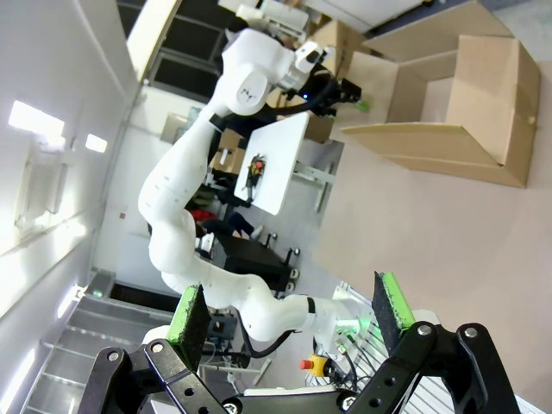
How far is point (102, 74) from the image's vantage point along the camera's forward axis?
3.031 meters

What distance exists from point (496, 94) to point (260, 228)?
3654 millimetres

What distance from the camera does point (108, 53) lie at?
2.937m

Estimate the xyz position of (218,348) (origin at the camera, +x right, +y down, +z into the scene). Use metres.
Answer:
(-0.739, 1.724, 3.707)

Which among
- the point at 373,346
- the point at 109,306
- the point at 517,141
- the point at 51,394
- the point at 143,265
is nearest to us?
the point at 517,141

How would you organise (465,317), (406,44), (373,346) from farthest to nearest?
(373,346) → (406,44) → (465,317)

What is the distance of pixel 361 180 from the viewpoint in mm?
924

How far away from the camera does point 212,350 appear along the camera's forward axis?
3372 millimetres

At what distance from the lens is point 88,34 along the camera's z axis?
7.201ft

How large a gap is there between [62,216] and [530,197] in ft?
12.842

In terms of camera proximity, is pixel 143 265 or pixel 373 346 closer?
pixel 373 346

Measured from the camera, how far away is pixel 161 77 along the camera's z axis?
542.3 centimetres

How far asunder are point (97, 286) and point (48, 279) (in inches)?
73.22

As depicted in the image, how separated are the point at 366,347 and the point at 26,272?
9.260ft

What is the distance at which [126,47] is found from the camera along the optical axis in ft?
11.475

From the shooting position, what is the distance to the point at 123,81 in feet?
13.243

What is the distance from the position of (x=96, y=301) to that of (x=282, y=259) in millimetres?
3235

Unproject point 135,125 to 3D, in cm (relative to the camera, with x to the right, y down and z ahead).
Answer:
(-263.7, -164.4, 533.6)

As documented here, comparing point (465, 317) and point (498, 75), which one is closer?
point (498, 75)

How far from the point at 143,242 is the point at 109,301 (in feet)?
4.759

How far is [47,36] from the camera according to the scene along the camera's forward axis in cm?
152.0

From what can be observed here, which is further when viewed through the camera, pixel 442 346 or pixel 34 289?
pixel 34 289

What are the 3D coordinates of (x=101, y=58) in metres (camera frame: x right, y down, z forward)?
(-1.921, -1.699, 2.778)
